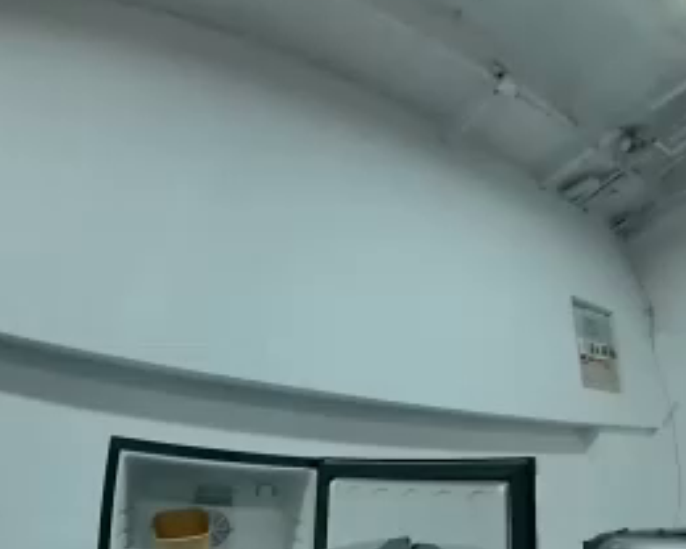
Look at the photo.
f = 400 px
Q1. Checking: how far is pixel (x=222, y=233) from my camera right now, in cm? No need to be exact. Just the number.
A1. 146

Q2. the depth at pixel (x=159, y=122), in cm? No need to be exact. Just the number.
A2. 157

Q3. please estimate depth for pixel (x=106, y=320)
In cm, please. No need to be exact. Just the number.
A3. 120

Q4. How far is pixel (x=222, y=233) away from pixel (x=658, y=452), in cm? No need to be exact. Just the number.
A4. 281

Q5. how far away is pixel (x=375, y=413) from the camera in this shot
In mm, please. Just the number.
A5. 1472

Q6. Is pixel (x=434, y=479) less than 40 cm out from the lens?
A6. No.

